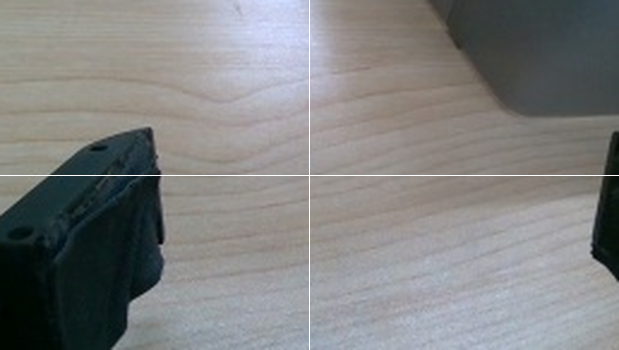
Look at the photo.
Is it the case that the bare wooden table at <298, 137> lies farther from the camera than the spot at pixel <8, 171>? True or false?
true
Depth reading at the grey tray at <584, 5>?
15.0 cm
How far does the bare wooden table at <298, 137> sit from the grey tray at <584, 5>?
9.5 cm
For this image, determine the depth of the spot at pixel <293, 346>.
12.0 cm
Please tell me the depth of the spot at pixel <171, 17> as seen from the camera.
18.6 cm
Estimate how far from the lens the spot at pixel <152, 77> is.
16.5 cm
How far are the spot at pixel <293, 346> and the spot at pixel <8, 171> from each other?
8.4 cm
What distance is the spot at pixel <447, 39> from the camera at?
21.2 cm
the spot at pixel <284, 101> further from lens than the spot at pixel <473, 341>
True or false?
true
